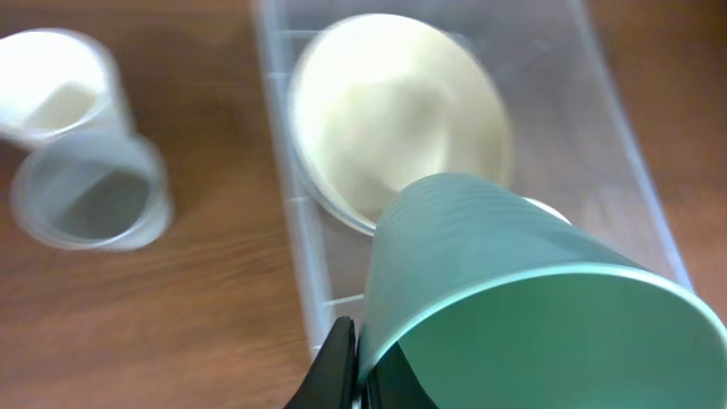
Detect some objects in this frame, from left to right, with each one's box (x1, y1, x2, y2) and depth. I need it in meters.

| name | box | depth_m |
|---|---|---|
| white cup | [0, 28, 134, 150] | 0.280 |
| white cup | [11, 131, 173, 251] | 0.284 |
| gray dish rack | [257, 0, 693, 356] | 0.456 |
| white plate | [291, 15, 510, 234] | 0.366 |

